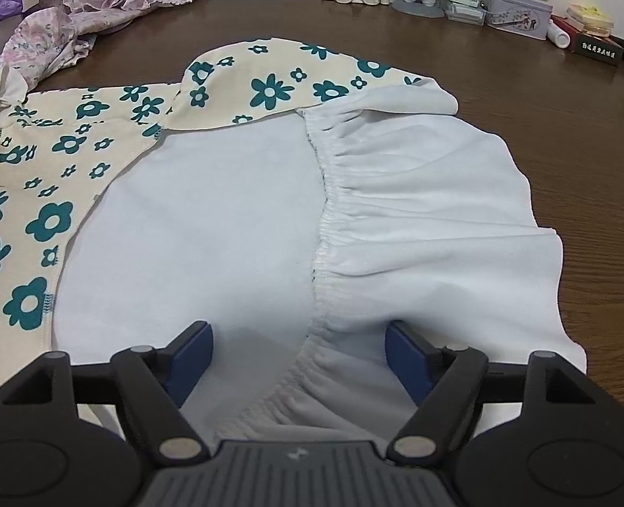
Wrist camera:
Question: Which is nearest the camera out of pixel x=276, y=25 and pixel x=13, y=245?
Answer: Of pixel x=13, y=245 and pixel x=276, y=25, the one nearer the lens is pixel x=13, y=245.

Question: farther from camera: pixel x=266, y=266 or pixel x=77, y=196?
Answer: Out of pixel x=266, y=266 and pixel x=77, y=196, the one further from the camera is pixel x=77, y=196.

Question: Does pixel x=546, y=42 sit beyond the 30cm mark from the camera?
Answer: yes

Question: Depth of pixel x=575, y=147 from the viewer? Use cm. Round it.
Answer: Pixel x=575, y=147 lies at roughly 27cm from the camera.

